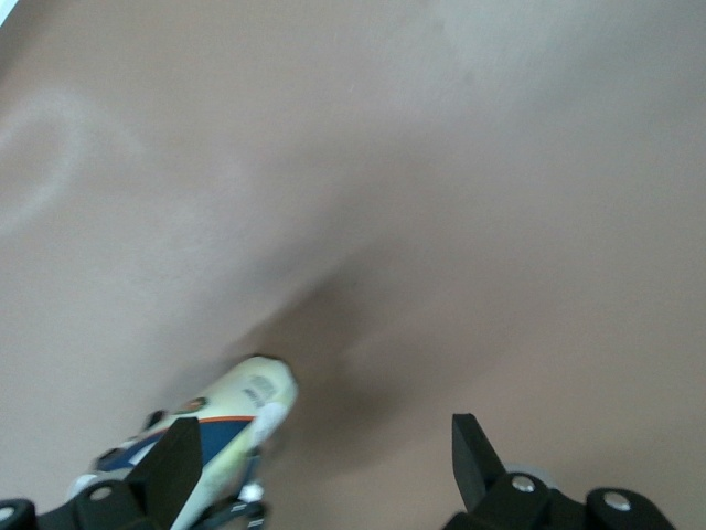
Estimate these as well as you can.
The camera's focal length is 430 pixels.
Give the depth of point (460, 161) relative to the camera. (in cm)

37.6cm.

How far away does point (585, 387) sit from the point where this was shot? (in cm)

44.2cm.

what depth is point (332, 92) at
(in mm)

367mm.

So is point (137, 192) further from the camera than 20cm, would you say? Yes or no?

Yes.

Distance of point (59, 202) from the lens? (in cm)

43.1cm.

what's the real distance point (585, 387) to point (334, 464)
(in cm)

29.9cm.

